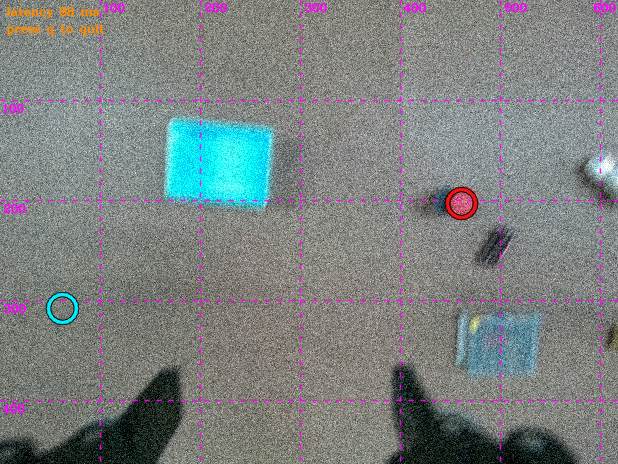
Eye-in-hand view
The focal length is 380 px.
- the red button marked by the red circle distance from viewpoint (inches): 20.6
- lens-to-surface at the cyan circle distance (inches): 24.2
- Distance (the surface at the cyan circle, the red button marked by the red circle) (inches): 25.6
